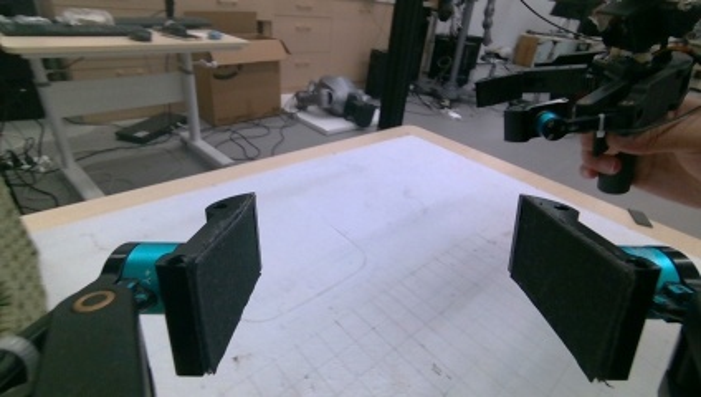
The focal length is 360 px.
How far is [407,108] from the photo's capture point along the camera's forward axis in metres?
3.305

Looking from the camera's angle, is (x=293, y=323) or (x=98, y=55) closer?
(x=293, y=323)

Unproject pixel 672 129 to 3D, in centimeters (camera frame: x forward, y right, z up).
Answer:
(24.0, 21.8, 4.5)

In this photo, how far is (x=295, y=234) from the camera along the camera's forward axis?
389mm

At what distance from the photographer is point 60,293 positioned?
290 millimetres

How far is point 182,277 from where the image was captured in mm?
65

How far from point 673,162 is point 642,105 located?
10.2cm

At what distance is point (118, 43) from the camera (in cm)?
122.4

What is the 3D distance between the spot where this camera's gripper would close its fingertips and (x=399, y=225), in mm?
315

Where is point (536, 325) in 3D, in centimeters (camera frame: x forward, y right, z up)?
(30.9, 16.3, -11.1)

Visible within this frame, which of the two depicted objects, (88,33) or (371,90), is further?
(371,90)

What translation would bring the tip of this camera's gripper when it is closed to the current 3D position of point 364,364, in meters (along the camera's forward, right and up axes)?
(0.148, 0.000, -0.116)

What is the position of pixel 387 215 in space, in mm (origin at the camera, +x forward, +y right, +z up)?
(439, 47, -23)

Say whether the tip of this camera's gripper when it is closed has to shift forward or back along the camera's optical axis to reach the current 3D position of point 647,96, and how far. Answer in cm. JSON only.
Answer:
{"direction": "forward", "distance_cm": 9.5}

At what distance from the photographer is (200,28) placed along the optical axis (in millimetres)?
1641

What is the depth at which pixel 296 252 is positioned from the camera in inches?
14.31

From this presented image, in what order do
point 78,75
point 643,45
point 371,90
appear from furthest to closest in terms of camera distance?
point 371,90 → point 78,75 → point 643,45

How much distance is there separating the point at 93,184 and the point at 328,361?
65.37 inches

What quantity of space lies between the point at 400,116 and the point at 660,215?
1.571 meters

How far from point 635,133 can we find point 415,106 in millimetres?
3240

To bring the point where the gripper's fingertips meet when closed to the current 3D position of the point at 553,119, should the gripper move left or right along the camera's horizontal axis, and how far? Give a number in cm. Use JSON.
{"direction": "right", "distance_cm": 12.1}

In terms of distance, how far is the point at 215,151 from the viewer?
6.180 feet

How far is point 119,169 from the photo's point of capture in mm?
1782

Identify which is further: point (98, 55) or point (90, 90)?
point (90, 90)

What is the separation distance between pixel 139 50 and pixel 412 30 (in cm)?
100.5

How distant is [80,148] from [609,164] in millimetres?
2386

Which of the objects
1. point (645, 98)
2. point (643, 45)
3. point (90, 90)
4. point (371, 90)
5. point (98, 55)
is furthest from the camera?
point (371, 90)
